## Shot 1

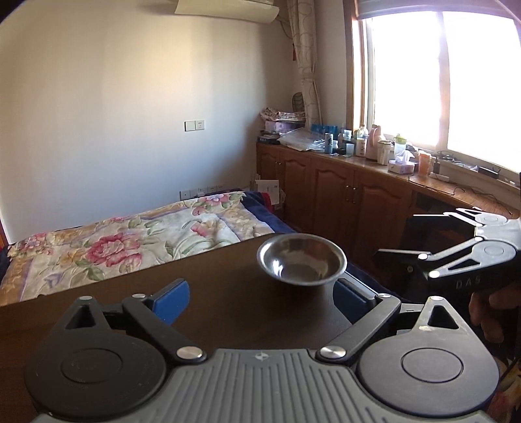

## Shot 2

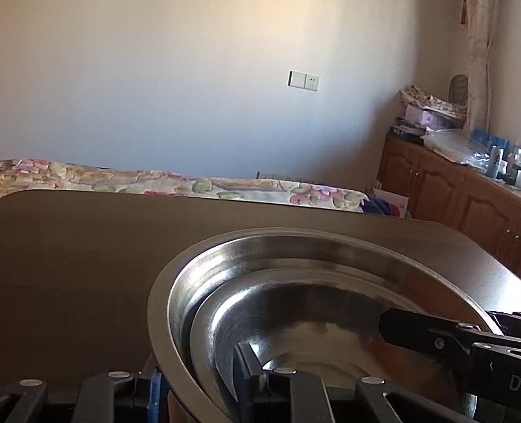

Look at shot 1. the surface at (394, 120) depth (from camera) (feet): 4.9
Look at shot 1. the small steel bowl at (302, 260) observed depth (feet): 1.3
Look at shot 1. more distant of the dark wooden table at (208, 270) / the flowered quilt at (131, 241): flowered quilt
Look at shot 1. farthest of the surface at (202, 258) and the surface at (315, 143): surface at (315, 143)
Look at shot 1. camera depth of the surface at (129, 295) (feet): 1.0
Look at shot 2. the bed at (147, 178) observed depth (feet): 4.6
